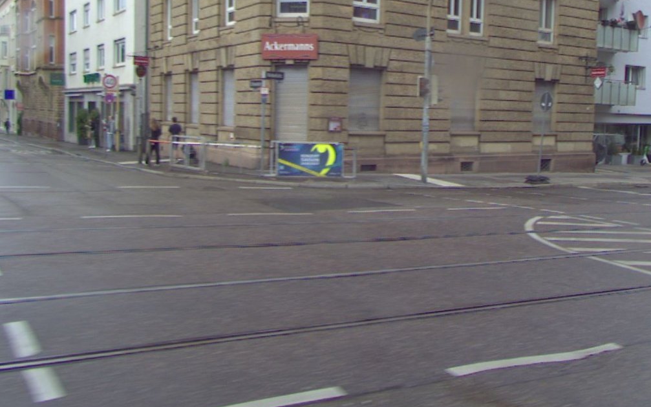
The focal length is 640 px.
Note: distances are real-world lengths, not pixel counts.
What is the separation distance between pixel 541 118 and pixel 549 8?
14.4 feet

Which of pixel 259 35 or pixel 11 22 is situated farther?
pixel 11 22

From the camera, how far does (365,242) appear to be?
8.13 m

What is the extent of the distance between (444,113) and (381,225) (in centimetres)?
1407

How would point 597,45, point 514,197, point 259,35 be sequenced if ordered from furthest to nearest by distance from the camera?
point 597,45 > point 259,35 > point 514,197

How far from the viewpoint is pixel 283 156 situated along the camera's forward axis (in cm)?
1771

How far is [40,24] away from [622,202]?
46.4 metres

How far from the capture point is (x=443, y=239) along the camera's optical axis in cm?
857

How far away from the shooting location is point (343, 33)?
782 inches

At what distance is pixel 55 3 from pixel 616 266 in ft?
162

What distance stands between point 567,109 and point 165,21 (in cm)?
1770

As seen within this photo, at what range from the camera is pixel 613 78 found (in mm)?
33906

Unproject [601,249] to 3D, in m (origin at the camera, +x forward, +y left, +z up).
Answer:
(8.15, -3.52, -0.56)

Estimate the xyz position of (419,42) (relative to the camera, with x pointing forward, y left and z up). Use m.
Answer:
(21.48, -3.22, 5.33)

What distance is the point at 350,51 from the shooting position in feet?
65.9

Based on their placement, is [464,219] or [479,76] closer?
[464,219]

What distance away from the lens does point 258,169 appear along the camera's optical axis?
58.1ft

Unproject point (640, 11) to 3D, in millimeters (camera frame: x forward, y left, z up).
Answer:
(34856, -17768, 10373)

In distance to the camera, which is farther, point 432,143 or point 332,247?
point 432,143

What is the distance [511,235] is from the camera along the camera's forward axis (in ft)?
29.9

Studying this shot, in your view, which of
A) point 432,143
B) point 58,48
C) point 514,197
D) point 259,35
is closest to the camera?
point 514,197

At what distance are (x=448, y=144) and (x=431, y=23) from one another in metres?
4.19

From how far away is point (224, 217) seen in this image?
965cm
